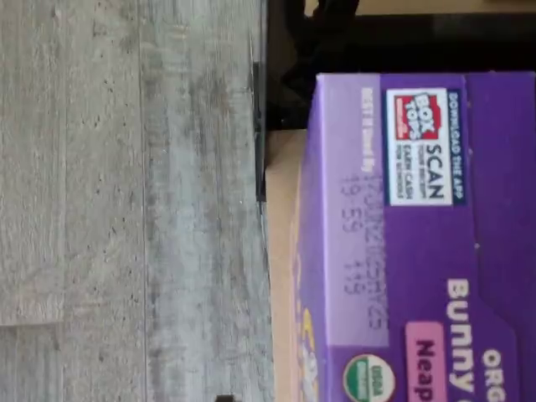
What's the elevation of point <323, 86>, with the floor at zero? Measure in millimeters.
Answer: Around 272 millimetres.
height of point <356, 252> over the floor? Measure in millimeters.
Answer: Around 273 millimetres.
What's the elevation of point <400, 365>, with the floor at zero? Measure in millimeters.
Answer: Around 274 millimetres.
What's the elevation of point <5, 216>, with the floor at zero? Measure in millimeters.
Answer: Around 0 millimetres.
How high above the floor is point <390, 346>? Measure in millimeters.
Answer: Around 274 millimetres.
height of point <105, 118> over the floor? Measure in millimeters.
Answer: Around 0 millimetres.
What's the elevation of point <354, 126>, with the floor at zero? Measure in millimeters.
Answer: Around 273 millimetres.
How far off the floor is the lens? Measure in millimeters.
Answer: Around 375 millimetres.
